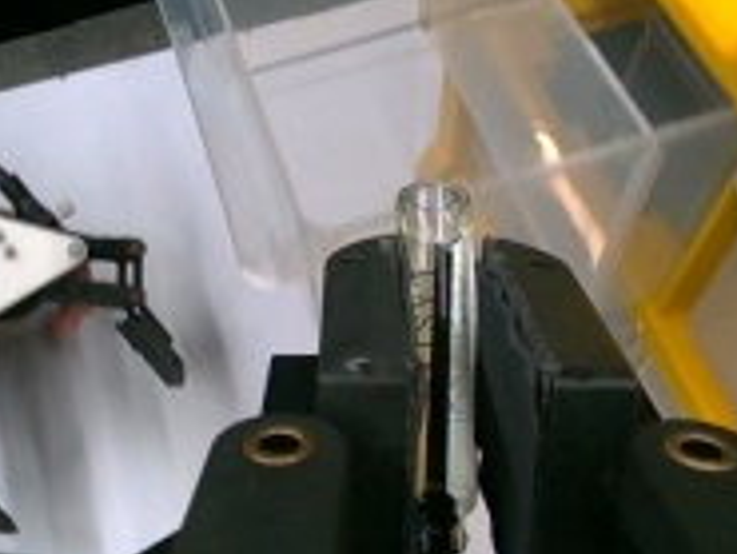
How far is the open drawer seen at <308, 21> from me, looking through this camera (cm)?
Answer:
It's 26.3 cm away.
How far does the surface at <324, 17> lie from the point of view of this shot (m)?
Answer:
0.264 m from the camera.
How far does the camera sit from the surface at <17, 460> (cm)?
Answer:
Looks like 42.9 cm.
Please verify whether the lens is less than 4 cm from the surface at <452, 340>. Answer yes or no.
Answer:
no
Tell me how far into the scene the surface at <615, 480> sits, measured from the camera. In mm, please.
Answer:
74 mm or so.
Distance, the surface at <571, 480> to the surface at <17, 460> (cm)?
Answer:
They're about 40.8 cm apart.
